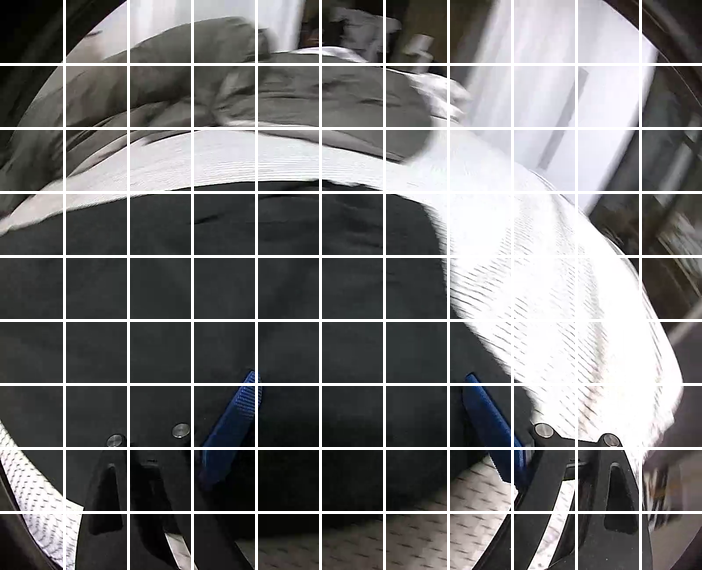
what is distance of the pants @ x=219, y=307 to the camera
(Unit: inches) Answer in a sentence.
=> The pants @ x=219, y=307 have a depth from the camera of 6.1 inches.
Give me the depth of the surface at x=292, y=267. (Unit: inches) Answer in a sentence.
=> The distance from the camera to the surface at x=292, y=267 is 7.3 inches.
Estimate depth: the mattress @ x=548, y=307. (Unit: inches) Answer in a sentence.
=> The z-distance from the camera to the mattress @ x=548, y=307 is 9.3 inches.
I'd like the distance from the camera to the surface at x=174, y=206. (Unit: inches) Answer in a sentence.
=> In this image, the depth of the surface at x=174, y=206 is roughly 8.7 inches.
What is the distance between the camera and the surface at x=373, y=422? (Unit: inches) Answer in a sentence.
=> In camera coordinates, the surface at x=373, y=422 has a depth of 4.8 inches.
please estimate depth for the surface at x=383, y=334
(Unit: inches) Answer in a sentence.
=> Along the camera's viewing axis, the surface at x=383, y=334 is 6.4 inches out.
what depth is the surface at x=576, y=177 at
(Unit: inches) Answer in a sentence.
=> From the lens, the surface at x=576, y=177 is about 57.0 inches away.
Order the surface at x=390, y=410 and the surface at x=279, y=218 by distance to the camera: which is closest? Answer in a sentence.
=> In the depth comparison of the surface at x=390, y=410 and the surface at x=279, y=218, the closer one is the surface at x=390, y=410.
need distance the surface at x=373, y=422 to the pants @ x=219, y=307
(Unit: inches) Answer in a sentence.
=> The distance separating the surface at x=373, y=422 and the pants @ x=219, y=307 is roughly 4.5 inches.
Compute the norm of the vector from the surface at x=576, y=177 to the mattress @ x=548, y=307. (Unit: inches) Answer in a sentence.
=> Taking depth into account, the surface at x=576, y=177 and the mattress @ x=548, y=307 are 83.7 inches apart.
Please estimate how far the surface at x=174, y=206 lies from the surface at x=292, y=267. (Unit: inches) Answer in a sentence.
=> The surface at x=292, y=267 lies at a distance from the surface at x=174, y=206 of about 6.7 inches.
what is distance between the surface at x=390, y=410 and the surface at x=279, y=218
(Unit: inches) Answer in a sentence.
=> The 3D distance between the surface at x=390, y=410 and the surface at x=279, y=218 comes to 7.1 inches.
